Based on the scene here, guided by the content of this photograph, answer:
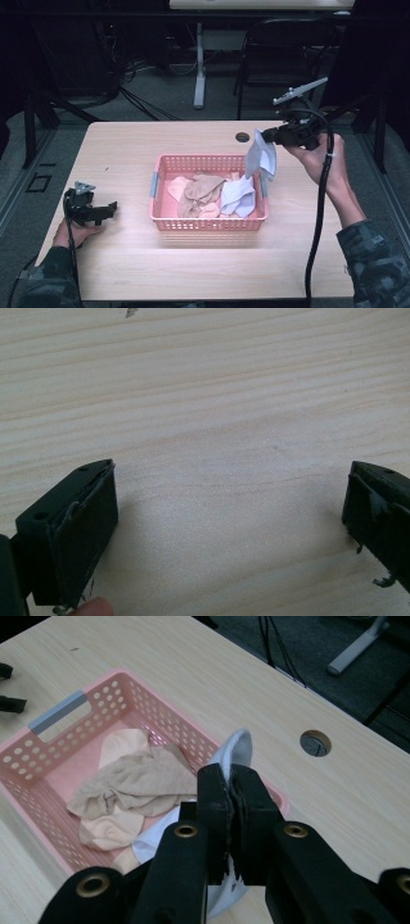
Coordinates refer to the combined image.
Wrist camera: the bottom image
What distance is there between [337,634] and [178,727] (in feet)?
4.975

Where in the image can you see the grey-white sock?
[235,749]

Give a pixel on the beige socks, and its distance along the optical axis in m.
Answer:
[135,784], 0.364 m

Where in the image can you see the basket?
(58,713)

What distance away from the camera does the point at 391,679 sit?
1373 mm

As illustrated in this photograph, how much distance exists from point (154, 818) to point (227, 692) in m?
0.247

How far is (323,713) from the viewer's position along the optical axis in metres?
0.463

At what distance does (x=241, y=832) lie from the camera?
0.262 ft

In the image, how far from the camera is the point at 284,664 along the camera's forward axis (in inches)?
55.45

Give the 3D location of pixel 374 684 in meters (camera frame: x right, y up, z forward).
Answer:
(0.822, 0.413, 1.353)

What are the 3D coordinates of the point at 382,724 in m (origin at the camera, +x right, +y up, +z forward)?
(0.805, 0.207, 1.268)

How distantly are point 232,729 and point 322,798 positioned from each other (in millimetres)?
168

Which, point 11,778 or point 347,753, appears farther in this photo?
point 347,753

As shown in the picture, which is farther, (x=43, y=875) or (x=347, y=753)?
(x=347, y=753)

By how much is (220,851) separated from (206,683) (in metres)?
0.438

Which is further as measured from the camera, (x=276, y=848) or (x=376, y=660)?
(x=376, y=660)

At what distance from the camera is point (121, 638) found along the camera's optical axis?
526mm

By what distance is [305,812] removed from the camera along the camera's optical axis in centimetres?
38.5

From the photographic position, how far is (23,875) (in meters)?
0.335

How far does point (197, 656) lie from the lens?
51.1 centimetres
